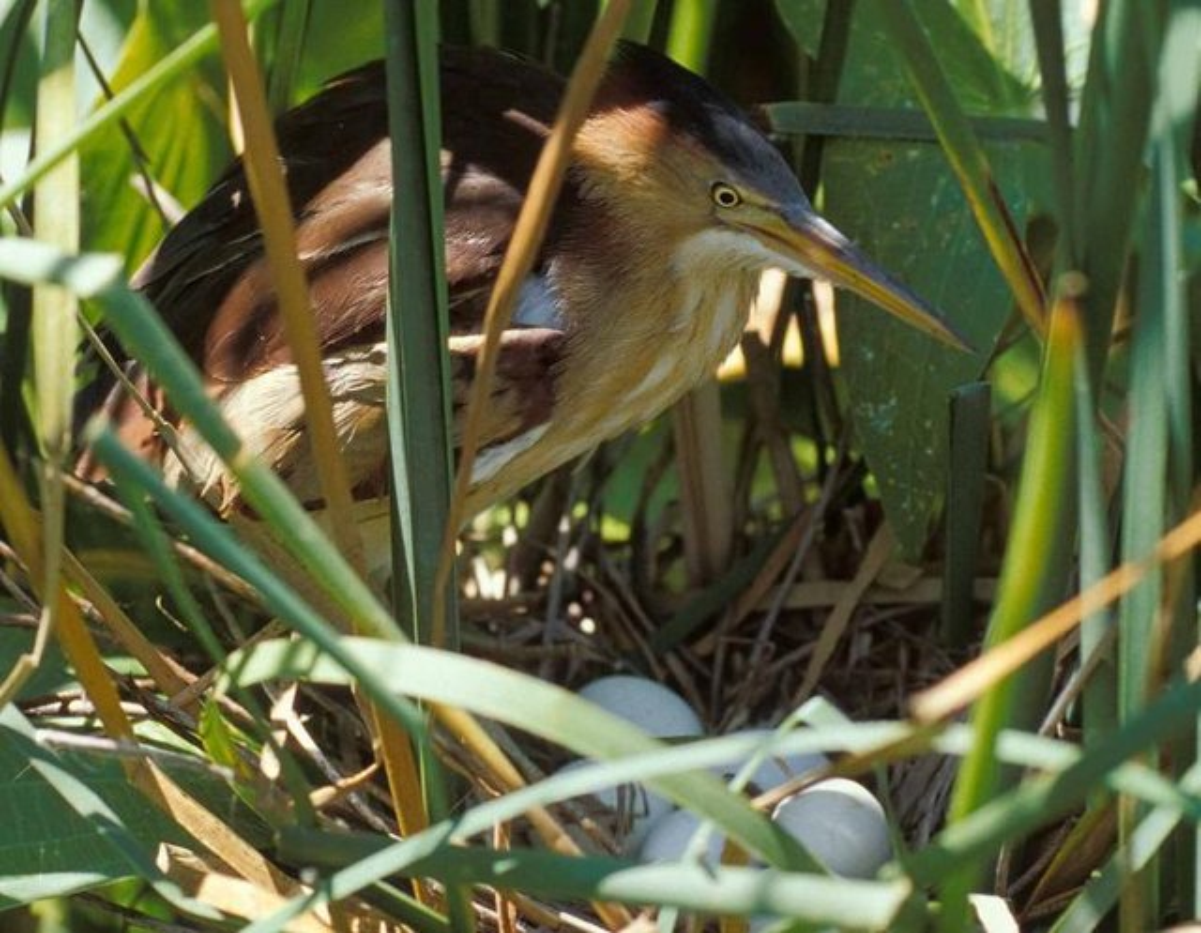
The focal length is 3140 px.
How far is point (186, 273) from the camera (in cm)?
67.8
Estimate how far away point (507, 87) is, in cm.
67.6
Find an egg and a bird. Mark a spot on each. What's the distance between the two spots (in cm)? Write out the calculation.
Egg: at (644, 704), depth ~ 67.3 cm
Bird: at (575, 312), depth ~ 68.4 cm
Offset across the image ~ 8.6 cm
Depth offset = 68.4 - 67.3 = 1.1 cm
Straight-line distance = sqrt(offset across the image**2 + depth offset**2) = sqrt(8.6**2 + 1.1**2) = 8.7 cm
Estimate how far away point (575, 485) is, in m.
0.749
